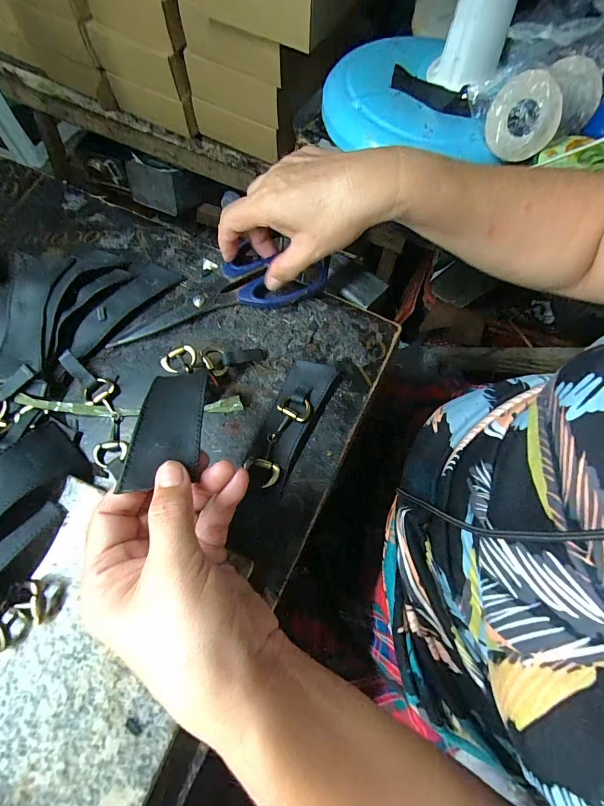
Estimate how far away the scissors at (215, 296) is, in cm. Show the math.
Opposite edges: (108, 343), (323, 290)
True span across the view ≈ 19.1 cm
Apparent span = √((323 − 108)² + (343 − 290)²) = 221 px
Focal length ≈ 360 px
Distance from the camera = focal length × true span / apparent span = 360 × 19.1 / 221 = 31.1 cm
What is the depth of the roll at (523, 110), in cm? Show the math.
Opposite edges: (523, 71), (523, 161)
True span across the view ≈ 10.8 cm
Apparent span = 161 − 71 = 90 px
Distance from the camera = focal length × true span / apparent span = 360 × 10.8 / 90 = 43.2 cm
